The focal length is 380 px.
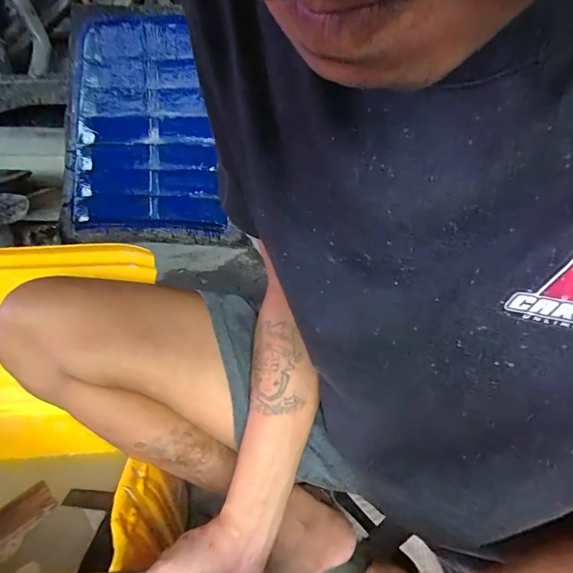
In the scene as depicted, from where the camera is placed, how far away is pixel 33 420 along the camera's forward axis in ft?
1.786

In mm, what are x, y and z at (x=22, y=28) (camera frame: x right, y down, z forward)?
(-1068, -1043, 1545)

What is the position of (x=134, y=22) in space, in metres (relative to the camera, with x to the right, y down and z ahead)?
(-0.489, -0.850, 1.232)

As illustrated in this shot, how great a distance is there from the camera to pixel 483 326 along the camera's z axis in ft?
0.579

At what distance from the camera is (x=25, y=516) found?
50.1 cm

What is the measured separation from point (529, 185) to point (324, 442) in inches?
13.04

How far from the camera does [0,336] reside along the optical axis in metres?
0.371

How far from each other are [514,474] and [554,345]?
0.078m

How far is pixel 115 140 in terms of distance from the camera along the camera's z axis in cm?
132.7

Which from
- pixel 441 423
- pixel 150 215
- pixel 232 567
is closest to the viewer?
pixel 441 423

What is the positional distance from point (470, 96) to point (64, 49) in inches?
73.79

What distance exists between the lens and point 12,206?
1.047 m

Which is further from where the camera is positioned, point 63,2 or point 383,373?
point 63,2

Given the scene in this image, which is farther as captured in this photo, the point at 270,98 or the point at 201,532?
the point at 201,532

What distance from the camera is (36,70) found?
140.6 cm

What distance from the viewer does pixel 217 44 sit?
0.797ft

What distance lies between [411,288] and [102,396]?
0.314 m

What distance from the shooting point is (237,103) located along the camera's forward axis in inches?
9.63

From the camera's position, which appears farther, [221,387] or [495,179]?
[221,387]

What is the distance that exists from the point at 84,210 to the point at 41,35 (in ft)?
2.560

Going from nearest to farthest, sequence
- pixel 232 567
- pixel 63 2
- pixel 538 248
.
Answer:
pixel 538 248, pixel 232 567, pixel 63 2

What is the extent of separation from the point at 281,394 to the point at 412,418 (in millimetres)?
152

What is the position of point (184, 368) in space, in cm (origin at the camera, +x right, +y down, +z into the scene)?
(-10.4, 8.3, 38.8)
